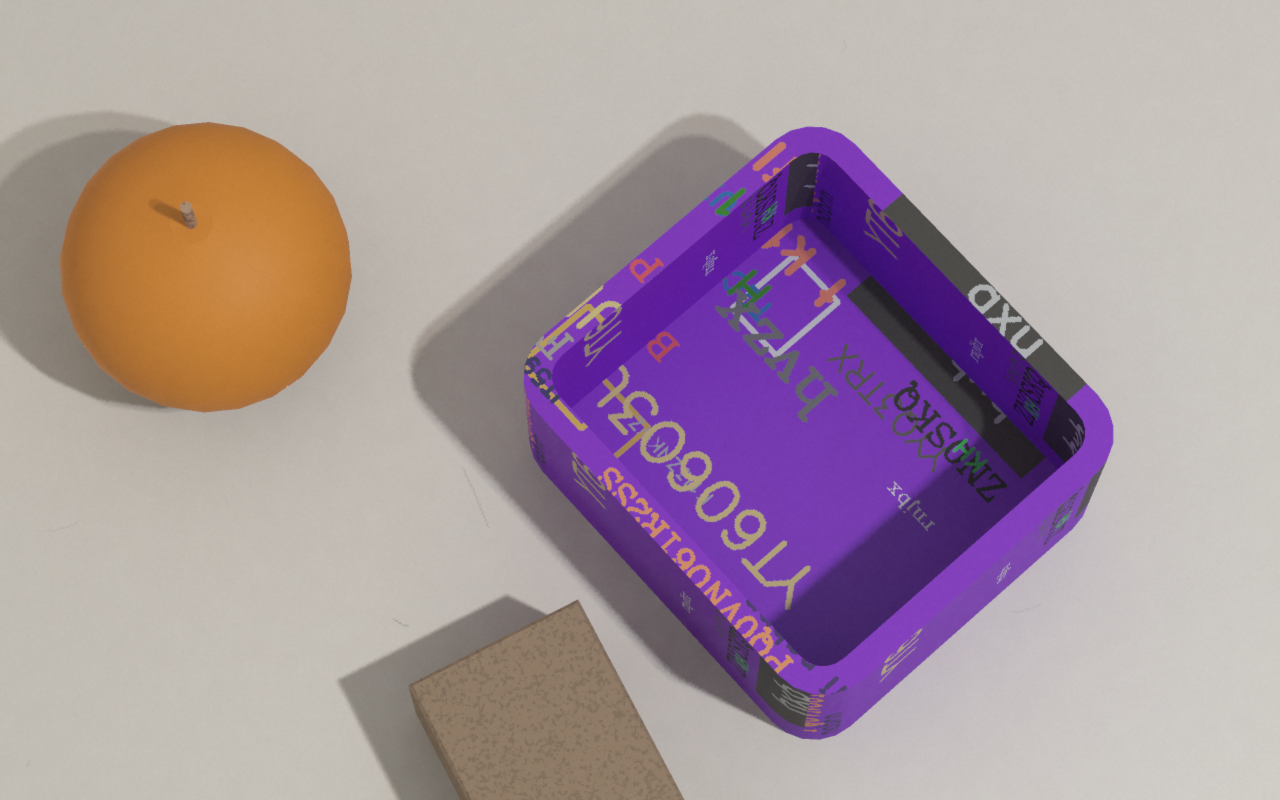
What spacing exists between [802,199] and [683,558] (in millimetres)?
99

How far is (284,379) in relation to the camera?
0.827 m

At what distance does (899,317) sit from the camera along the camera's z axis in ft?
2.820

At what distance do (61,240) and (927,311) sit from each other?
198 mm

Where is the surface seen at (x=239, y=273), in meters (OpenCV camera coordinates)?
(-0.085, -0.027, 0.807)

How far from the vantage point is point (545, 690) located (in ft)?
2.648

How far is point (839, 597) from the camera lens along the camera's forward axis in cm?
84.1

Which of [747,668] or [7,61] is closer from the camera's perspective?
[747,668]

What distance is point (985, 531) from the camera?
0.845 metres

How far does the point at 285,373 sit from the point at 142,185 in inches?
2.01

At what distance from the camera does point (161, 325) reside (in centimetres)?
80.8

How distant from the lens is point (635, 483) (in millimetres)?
803

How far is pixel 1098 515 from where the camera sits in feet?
2.786

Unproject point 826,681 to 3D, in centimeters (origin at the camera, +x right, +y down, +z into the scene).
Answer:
(3.9, 5.9, 79.1)

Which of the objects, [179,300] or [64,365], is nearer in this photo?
[179,300]

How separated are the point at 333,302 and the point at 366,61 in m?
0.080
